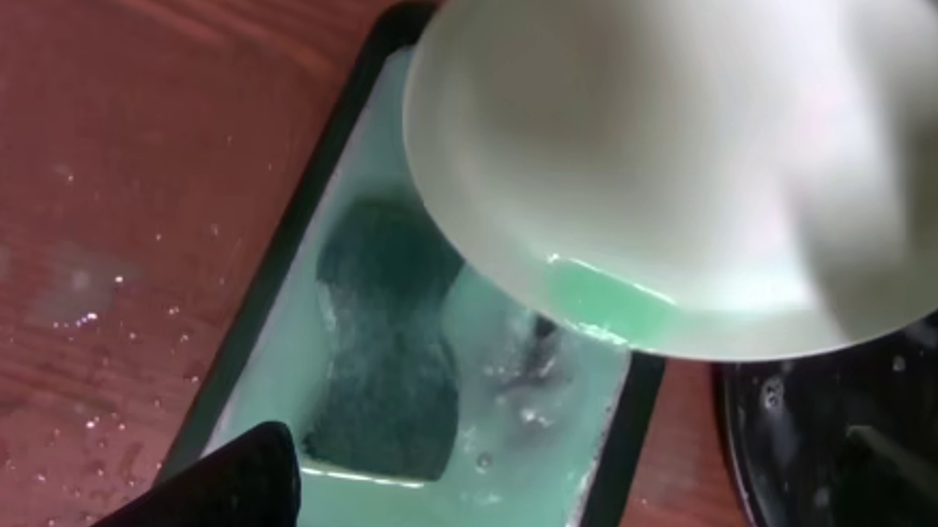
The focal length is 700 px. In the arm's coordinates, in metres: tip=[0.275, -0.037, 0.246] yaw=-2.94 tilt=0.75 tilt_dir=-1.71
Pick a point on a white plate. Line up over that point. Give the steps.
White plate: pixel (702, 74)
Going straight down, the gripper lands at: (410, 410)
Error right in the picture ≈ 0.063 m
Error up in the picture ≈ 0.097 m
Picture right, in the arm's axes = (cos(yaw), sin(yaw)) = (cos(-2.94), sin(-2.94)) = (-0.980, -0.200)
Picture up, in the arm's axes = (-sin(yaw), cos(yaw)) = (0.200, -0.980)
Move = error right × picture right + error up × picture up = 0.063 × (-0.980, -0.200) + 0.097 × (0.200, -0.980) = (-0.042, -0.108) m
Target = tip + move = (0.275, -0.037) + (-0.042, -0.108) = (0.233, -0.145) m
Distance to move = √((-0.042)² + (-0.108)²) = 0.116 m
Lined up before moving (within 0.02 m)? 0.116 ≥ 0.02, so no
